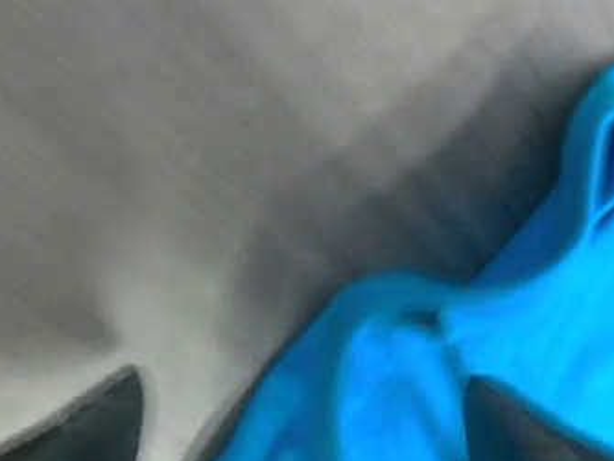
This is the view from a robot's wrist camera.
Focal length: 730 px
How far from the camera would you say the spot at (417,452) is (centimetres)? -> It's about 20.4 centimetres away.
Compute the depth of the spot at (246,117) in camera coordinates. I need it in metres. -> 0.156 metres from the camera.
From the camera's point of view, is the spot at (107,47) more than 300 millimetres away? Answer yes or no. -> No
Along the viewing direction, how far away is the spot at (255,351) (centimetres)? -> The depth is 17.4 centimetres.
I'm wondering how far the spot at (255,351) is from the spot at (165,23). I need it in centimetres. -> The distance is about 7.7 centimetres.
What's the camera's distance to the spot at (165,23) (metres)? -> I'd estimate 0.143 metres.
